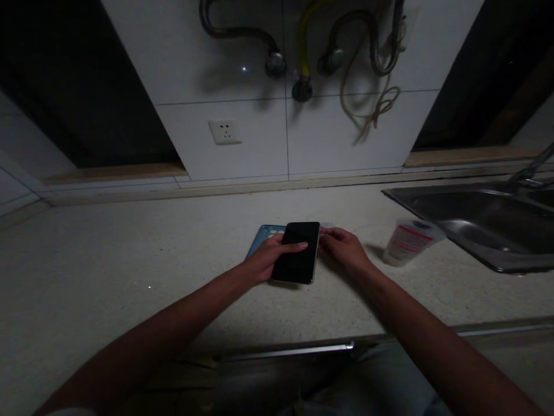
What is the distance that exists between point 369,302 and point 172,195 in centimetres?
72.8

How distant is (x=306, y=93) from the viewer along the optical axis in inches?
17.89

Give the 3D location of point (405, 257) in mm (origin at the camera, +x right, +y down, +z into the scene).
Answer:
(242, 124, 335)

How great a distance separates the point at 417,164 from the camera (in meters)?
0.723

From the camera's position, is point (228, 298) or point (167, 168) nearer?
point (228, 298)

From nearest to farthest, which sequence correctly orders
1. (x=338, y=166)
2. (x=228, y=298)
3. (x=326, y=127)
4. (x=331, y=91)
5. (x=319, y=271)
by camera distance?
1. (x=228, y=298)
2. (x=319, y=271)
3. (x=331, y=91)
4. (x=326, y=127)
5. (x=338, y=166)

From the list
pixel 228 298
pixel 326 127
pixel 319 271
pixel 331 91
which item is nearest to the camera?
pixel 228 298

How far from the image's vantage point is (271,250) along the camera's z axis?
31.7cm

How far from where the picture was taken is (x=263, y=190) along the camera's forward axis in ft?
2.327

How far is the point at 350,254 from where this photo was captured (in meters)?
0.315

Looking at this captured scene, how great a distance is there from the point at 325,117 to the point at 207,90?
0.342 meters

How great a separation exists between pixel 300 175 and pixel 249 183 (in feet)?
0.663

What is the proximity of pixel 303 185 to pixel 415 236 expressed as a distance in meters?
0.472

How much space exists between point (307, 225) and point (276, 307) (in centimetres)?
20.3

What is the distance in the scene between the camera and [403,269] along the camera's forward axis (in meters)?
0.359

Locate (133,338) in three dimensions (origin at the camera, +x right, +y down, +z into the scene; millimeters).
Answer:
(-195, 235, 245)

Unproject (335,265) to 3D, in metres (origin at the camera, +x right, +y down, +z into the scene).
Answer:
(0.114, 0.149, 0.348)

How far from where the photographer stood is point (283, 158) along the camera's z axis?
637 mm

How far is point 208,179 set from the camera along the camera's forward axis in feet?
2.204

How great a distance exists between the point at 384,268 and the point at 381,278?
0.340 feet

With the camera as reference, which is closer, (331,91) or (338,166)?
(331,91)

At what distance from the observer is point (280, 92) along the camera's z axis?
1.618 ft

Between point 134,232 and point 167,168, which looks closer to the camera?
point 134,232
